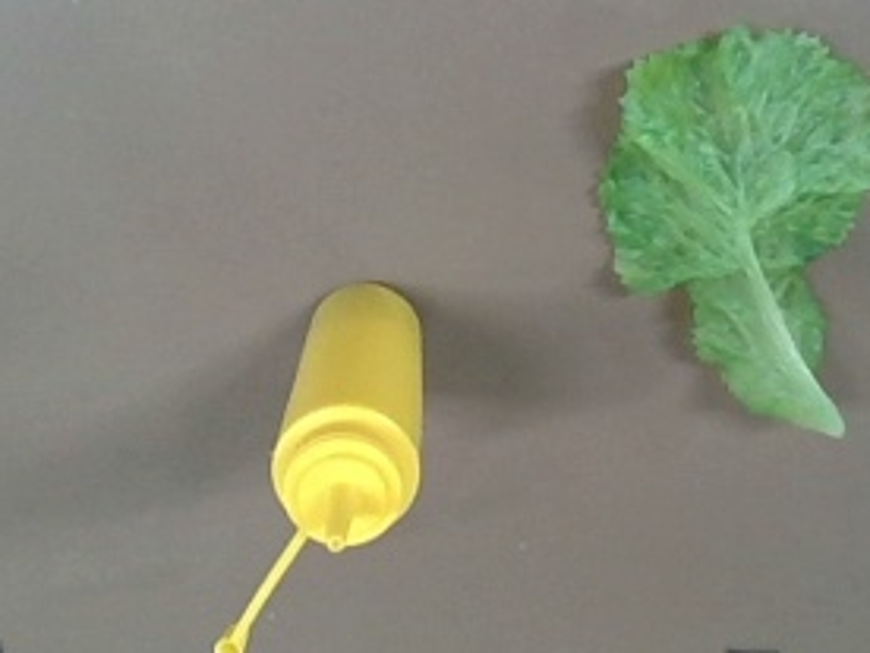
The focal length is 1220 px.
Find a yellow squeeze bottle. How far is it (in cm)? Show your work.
Location: (345, 452)
Opposite edges: (272, 465), (408, 505)
Apparent size = √((408 - 272)² + (505 - 465)²) = 142 px
Actual size ≈ 4.5 cm
Distance = focal length × actual size / apparent size = 1220 × 4.5 / 142 = 38.7 cm
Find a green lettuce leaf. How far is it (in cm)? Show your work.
Location: (739, 175)
Opposite edges: (714, 363), (761, 32)
Apparent size = √((761 - 714)² + (363 - 32)²) = 334 px
Actual size ≈ 13.7 cm
Distance = focal length × actual size / apparent size = 1220 × 13.7 / 334 = 50.0 cm
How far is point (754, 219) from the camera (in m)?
0.488
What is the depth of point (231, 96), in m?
0.498
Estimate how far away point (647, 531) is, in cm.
55.5
